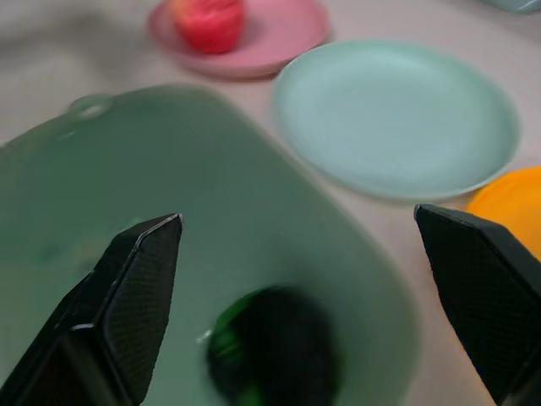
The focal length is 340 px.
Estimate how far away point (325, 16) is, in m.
0.39
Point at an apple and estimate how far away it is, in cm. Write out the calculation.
Position in the image: (209, 24)
Opposite edges: (175, 27), (243, 27)
Size in the image = 243 - 175 = 68 px
Actual size ~ 6.9 cm
Depth = focal length * actual size / size in the image = 340 * 6.9 / 68 = 34.5 cm
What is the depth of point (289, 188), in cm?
25.3
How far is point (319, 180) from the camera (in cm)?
25.8
